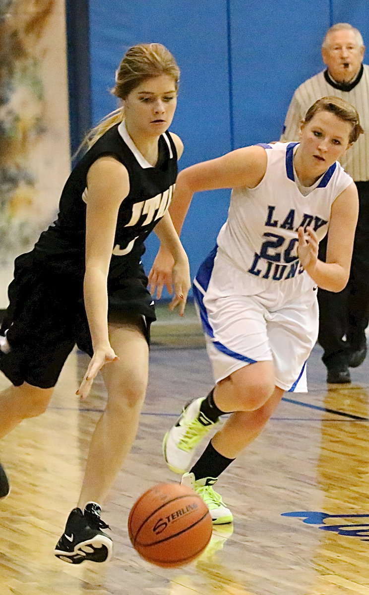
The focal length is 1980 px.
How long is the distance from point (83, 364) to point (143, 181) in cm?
812

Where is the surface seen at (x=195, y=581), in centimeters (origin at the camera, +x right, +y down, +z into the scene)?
(3, 82, 571)

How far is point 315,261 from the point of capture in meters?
6.53

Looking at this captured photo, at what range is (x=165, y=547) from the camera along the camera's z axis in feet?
17.9

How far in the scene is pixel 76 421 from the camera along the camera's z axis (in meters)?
10.3

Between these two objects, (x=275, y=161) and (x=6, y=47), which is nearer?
(x=275, y=161)

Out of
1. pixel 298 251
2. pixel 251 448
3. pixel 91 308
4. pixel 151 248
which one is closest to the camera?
pixel 91 308

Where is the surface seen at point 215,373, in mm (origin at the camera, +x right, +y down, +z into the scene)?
(107, 264, 6941)

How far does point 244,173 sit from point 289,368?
708 millimetres

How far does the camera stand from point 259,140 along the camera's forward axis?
16.0 m

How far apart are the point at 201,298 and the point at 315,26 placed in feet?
29.4

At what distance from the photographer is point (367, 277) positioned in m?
12.4

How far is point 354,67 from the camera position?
11.7 metres

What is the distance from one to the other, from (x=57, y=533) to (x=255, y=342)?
37.2 inches

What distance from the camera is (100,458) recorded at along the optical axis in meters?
5.68

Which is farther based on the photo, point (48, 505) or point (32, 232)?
point (32, 232)

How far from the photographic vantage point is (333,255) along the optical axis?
6.95 meters

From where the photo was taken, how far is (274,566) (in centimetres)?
594

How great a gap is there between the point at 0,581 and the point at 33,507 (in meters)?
1.55

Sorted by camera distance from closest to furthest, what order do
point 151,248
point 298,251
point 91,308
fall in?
point 91,308 → point 298,251 → point 151,248

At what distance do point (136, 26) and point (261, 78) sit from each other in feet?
3.71

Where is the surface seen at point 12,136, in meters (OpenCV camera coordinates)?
(-1.37, -1.28, 15.78)
